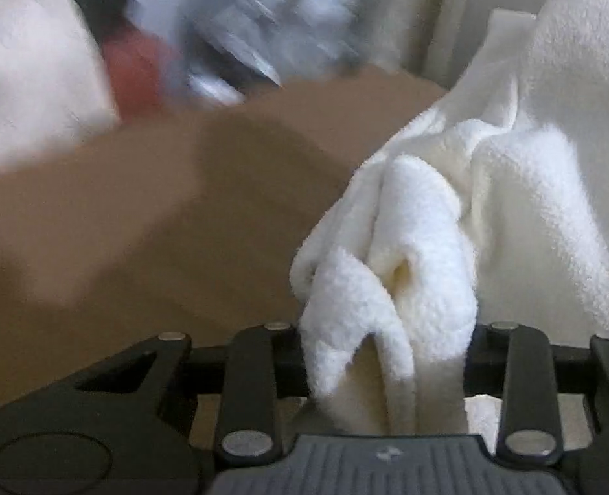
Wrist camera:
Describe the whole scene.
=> A black gripper is holding a fold of soft, cream-white cloth, with more of the cloth stretching up to the right. Behind it is a brown surface with shadows across it. The background is blurry, with something red and some shiny grey material near the top.
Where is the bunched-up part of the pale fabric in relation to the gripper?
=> Between the gripper's jaws
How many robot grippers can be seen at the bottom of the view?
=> There is one gripper.
Tell me which of the brown table seen at x=89, y=257 and the point at x=146, y=176 sits nearer to the lens.
=> The brown table seen at x=89, y=257.
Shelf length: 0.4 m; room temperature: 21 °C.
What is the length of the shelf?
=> The shelf is 0.4 m long.
depth from camera for the point at x=24, y=333
In mm, please.
=> Approximately 278 mm.
Which is the far one, the point at x=213, y=152 or the point at x=435, y=289?
=> The point at x=213, y=152.
